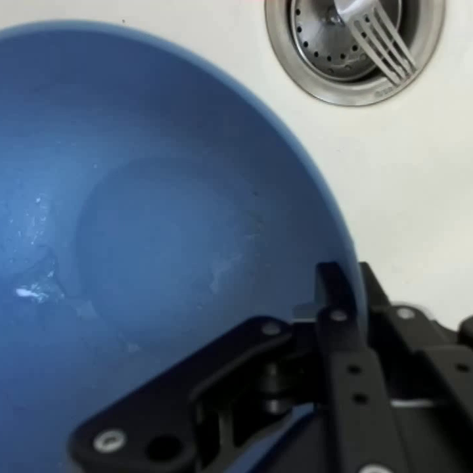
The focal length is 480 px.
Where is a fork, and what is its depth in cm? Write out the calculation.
Location: (379, 42)
Opposite edges: (362, 49), (393, 24)
Apparent size = sqrt((393 - 362)^2 + (49 - 24)^2) = 40 px
True size ≈ 2.4 cm
Distance = focal length * true size / apparent size = 480 * 2.4 / 40 = 28.8 cm
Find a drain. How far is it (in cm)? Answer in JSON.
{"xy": [294, 52], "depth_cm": 30.0}
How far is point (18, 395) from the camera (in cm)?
20.8
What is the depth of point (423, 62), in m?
0.309
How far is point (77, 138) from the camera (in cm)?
20.2
